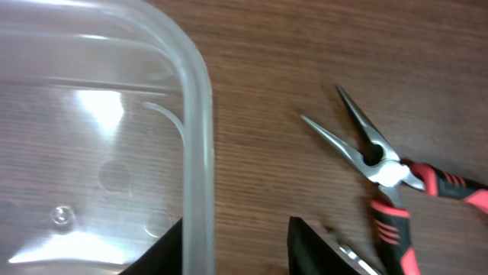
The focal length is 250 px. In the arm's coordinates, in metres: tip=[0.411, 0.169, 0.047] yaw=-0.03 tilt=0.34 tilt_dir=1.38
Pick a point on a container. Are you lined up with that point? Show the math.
Container: pixel (107, 153)
Where the gripper would land: (236, 184)
Offset right in the picture ≈ -0.078 m
Offset up in the picture ≈ 0.020 m
Picture right, in the arm's axes = (cos(yaw), sin(yaw)) = (cos(-0.03), sin(-0.03)) = (1.000, -0.030)
Picture up, in the arm's axes = (-sin(yaw), cos(yaw)) = (0.030, 1.000)
Move = offset right * picture right + offset up * picture up = -0.078 * (1.000, -0.030) + 0.020 * (0.030, 1.000) = (-0.077, 0.022) m
Goal = tip + move = (0.411, 0.169) + (-0.077, 0.022) = (0.334, 0.191) m
Distance to move = sqrt((-0.077)^2 + 0.022^2) = 0.080 m
Lined up (within 0.02 m)? 0.080 >= 0.02, so no
